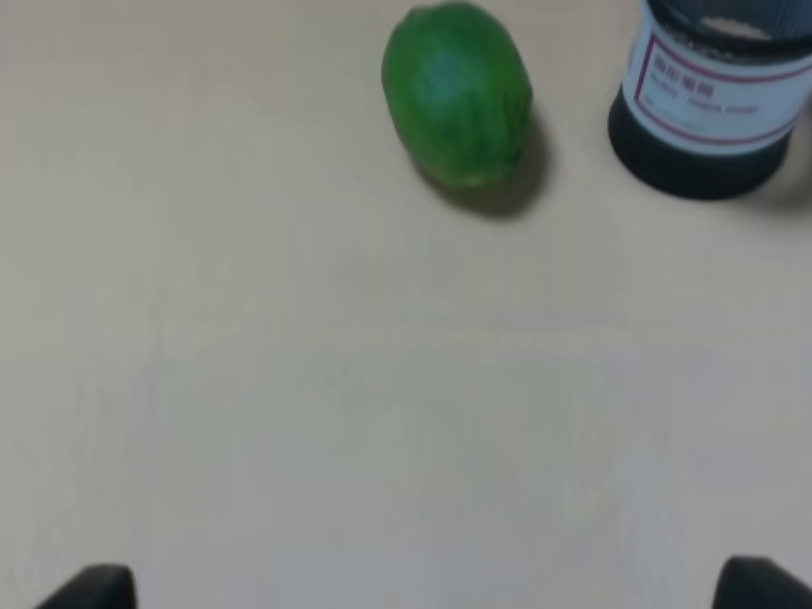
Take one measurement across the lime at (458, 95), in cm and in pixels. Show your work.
Physical span ≈ 5.6 cm
Opposite edges: (391, 112), (527, 78)
Span in pixels = √((527 - 391)² + (112 - 78)²) = 140 px
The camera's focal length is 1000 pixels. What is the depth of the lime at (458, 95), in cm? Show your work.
Depth = focal length × physical span / span in pixels = 1000 × 5.6 / 140 = 40.0 cm
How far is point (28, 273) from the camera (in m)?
0.443
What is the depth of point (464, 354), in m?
0.413
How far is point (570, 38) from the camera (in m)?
0.493
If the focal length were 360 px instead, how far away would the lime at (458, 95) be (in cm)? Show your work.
Depth = focal length × physical span / span in pixels = 360 × 5.6 / 140 = 14.4 cm
